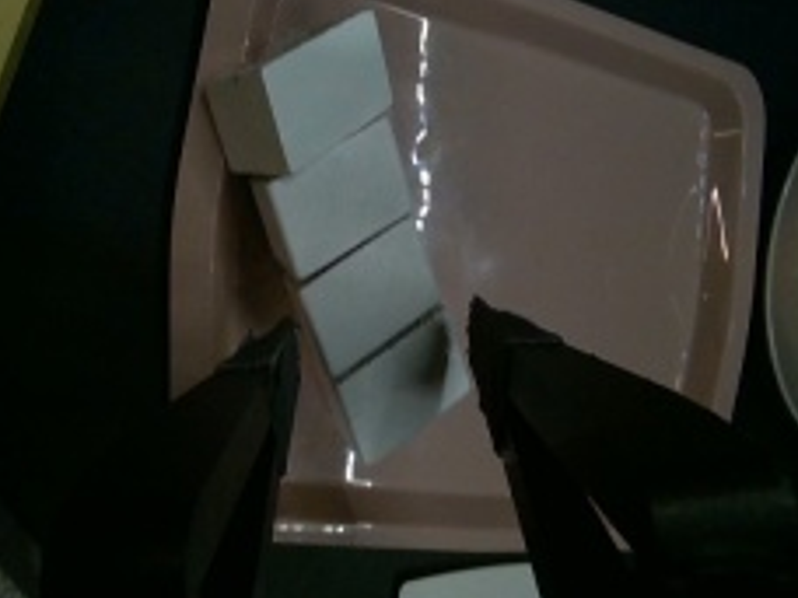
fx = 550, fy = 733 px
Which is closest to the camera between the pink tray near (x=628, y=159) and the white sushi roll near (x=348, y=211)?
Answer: the white sushi roll
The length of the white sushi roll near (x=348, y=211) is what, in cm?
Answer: 3.9 centimetres
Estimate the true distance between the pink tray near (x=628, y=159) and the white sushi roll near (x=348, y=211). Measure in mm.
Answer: 134 millimetres
